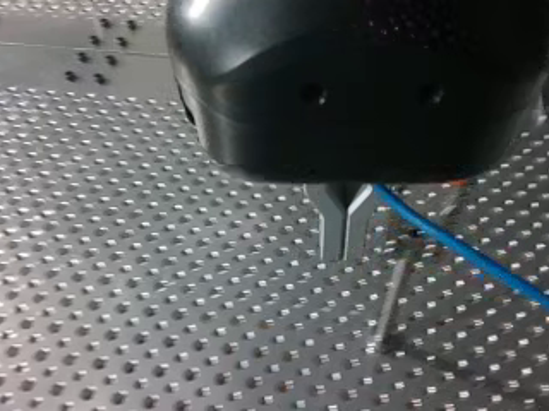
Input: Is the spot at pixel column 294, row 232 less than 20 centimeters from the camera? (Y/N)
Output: N.
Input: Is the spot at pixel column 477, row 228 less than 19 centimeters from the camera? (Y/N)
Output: N.
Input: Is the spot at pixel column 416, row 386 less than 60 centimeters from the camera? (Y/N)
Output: Y.
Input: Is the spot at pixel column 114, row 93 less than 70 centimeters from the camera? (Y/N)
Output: Y.
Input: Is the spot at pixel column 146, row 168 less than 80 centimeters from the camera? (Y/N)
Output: Y.
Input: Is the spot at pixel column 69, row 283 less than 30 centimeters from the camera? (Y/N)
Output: N.
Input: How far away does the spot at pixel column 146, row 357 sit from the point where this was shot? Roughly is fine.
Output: Roughly 34 centimeters.
